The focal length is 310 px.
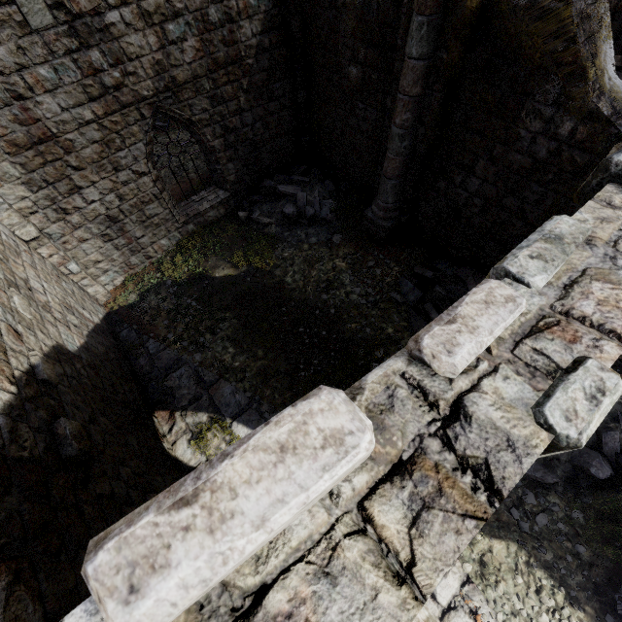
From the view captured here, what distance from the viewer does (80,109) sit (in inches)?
272

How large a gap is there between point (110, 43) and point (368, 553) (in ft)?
31.3

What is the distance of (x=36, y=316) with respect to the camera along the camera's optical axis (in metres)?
5.72

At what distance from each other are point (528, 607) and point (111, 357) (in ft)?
33.7

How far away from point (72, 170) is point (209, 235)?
162 inches

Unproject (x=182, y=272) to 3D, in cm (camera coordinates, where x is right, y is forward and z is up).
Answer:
(-426, 1028, 127)

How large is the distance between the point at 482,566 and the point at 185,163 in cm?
1584

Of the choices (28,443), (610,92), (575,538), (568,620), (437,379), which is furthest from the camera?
(575,538)

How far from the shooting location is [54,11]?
5.82 m

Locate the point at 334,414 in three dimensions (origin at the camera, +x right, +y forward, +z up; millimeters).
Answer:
(73, 952, -317)

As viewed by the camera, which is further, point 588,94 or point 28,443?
point 588,94

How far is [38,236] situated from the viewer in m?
7.66

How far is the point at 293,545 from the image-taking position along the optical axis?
3.42ft

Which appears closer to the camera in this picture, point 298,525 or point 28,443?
point 298,525

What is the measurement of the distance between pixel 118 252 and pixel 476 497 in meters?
11.1

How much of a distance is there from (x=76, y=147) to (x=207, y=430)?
24.5ft

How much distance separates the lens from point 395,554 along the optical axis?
3.58ft

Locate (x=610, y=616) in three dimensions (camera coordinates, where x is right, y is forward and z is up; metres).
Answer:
(5.40, 5.60, -5.50)

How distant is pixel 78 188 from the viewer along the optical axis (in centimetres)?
792

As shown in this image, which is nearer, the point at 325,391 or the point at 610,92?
the point at 325,391

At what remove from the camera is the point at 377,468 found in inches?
51.0

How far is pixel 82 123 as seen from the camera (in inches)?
280

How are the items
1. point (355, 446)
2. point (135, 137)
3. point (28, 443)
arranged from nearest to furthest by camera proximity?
1. point (355, 446)
2. point (28, 443)
3. point (135, 137)
